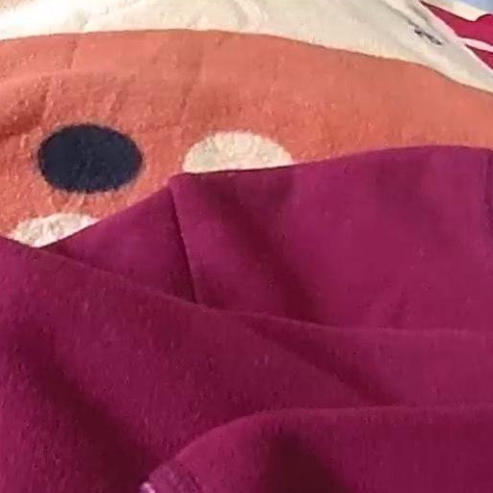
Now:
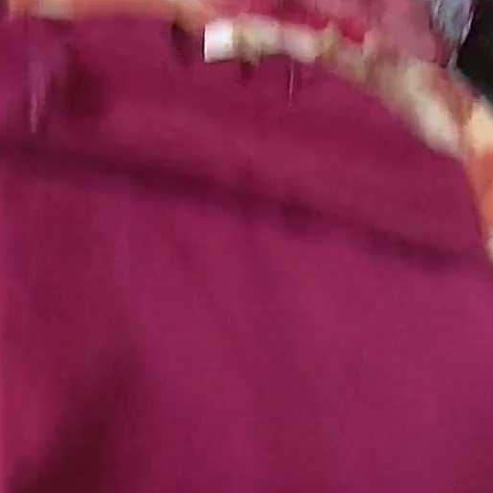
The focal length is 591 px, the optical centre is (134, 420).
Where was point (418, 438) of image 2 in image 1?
out of view
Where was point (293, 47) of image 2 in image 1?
out of view
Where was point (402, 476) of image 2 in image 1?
out of view
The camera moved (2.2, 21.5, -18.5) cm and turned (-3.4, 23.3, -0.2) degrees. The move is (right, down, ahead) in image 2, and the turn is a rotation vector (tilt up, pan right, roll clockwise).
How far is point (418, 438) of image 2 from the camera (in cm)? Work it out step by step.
Match in image 1: out of view, so can't triangulate
Depth ≈ 26.0 cm
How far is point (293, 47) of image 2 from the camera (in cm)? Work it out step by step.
Match in image 1: out of view, so can't triangulate
Depth ≈ 41.8 cm
